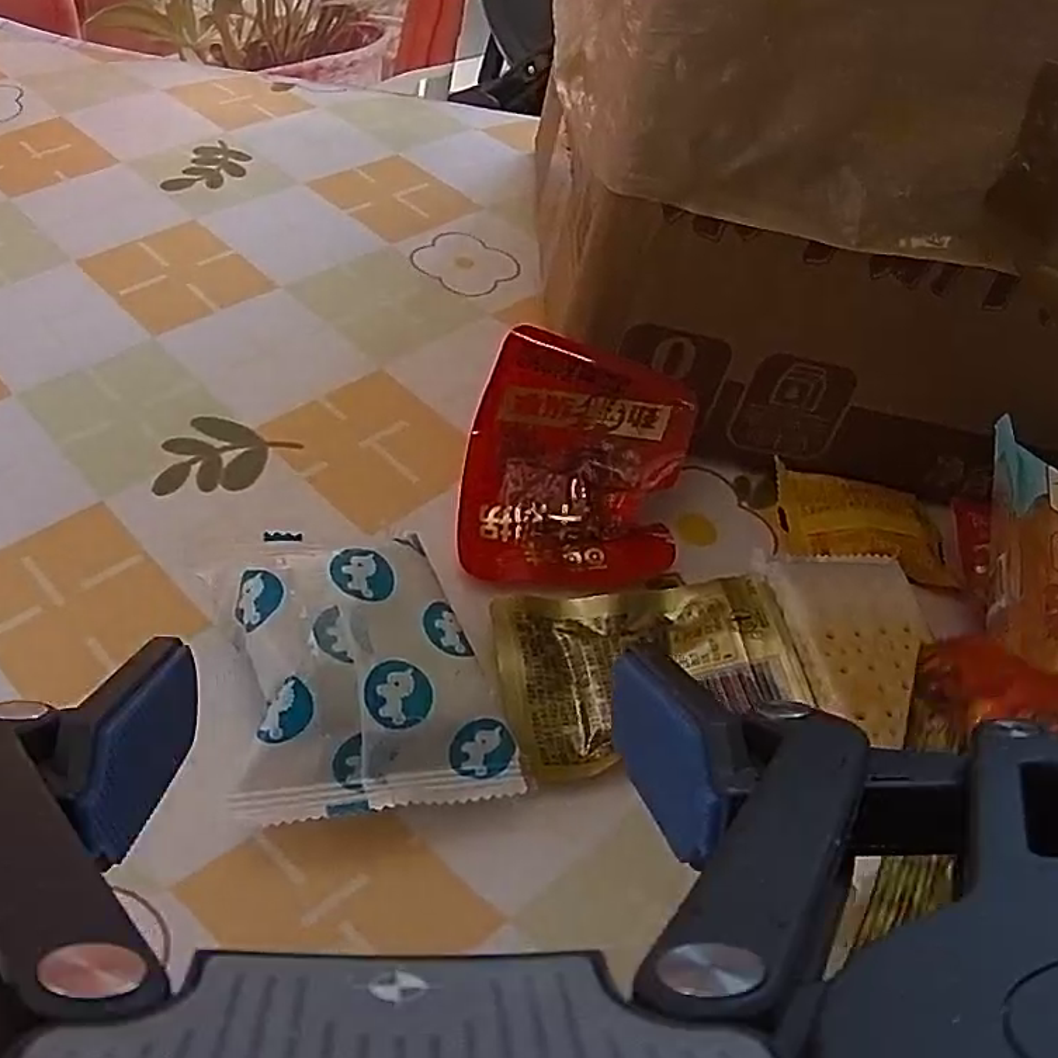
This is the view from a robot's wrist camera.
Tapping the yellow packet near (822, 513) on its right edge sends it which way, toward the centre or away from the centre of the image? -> toward the centre
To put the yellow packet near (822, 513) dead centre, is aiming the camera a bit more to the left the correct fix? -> no
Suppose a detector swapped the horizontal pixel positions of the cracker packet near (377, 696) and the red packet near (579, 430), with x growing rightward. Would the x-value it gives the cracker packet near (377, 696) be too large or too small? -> too large
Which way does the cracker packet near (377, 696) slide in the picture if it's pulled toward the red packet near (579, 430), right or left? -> right
